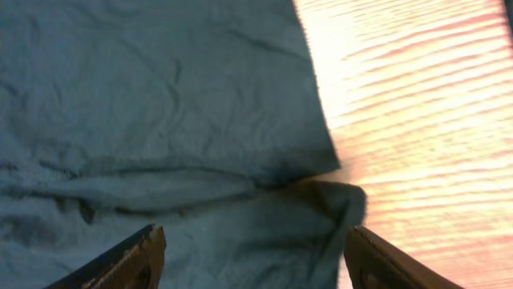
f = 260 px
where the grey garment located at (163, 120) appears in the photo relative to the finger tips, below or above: Above
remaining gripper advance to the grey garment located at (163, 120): 0.167m
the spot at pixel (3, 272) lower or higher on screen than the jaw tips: Lower
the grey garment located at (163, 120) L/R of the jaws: Left
